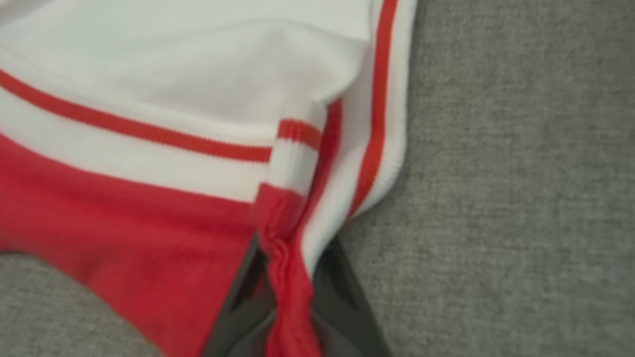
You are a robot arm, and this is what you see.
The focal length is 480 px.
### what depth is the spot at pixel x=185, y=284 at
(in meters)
Looks like 0.093 m.

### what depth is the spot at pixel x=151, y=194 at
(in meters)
Looks like 0.100 m.

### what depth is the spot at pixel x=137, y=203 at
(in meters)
Looks like 0.100 m.

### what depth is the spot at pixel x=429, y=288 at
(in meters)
Looks like 0.088 m.

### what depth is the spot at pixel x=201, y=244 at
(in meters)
Looks like 0.095 m.

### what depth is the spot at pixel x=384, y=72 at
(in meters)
Looks like 0.108 m.

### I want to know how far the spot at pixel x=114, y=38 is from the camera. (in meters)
About 0.126 m.

